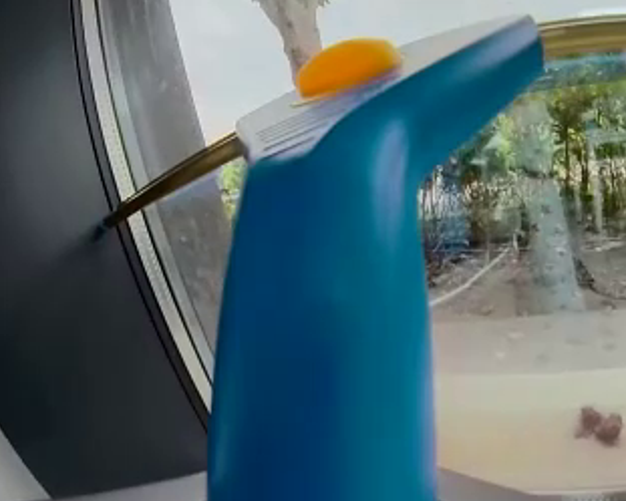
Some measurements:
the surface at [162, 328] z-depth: 19.3 cm
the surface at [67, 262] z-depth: 15.0 cm
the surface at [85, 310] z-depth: 15.4 cm
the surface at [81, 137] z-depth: 16.7 cm
